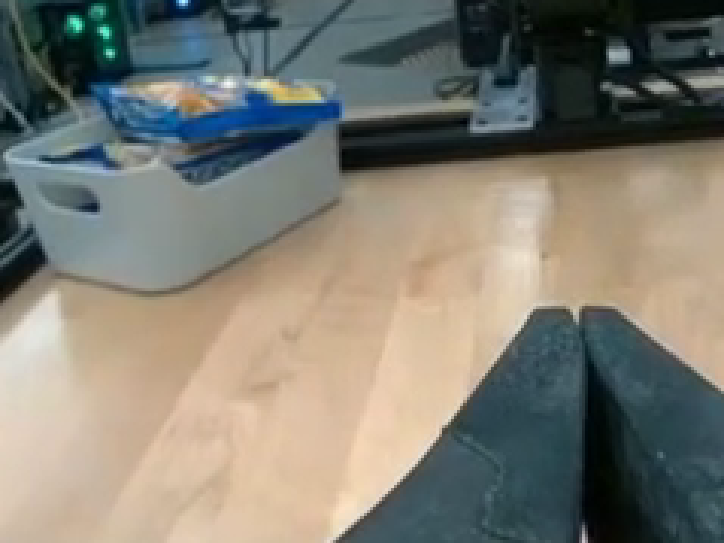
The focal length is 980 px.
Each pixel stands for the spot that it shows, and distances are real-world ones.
Measure the straight-line distance from the spot at <86, 59> to the spot at <577, 329>.
Approximately 205.2 in
Depth to the spot at <395, 326>, please.
Approximately 20.6 in
From where this photo was taken, how far away is the spot at <577, 329>?
Approximately 3.8 in
How much farther from the viewer is the spot at <86, 59> than the spot at <522, 210>?
Approximately 172.3 in
Find the depth of the spot at <62, 480>.
Approximately 17.6 in
